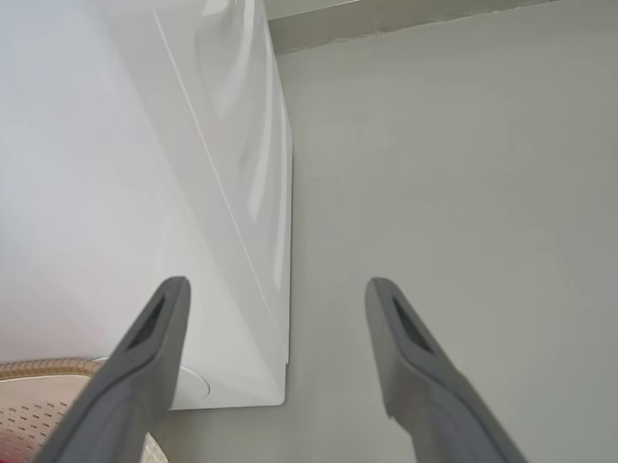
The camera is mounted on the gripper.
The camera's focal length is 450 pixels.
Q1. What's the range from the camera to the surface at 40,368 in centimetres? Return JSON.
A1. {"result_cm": 31.3}

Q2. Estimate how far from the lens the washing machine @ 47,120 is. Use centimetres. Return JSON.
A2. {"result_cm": 16.4}

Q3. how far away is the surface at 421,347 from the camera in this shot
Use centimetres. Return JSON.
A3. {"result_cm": 8.6}

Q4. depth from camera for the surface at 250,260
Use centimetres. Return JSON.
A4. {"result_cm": 29.5}

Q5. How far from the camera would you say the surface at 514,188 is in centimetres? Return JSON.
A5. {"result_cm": 53.0}

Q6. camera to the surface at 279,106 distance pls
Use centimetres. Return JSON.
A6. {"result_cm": 54.5}

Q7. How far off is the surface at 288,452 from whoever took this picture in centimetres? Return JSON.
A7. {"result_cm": 37.3}

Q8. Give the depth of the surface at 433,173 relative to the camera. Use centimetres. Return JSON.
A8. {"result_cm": 57.0}

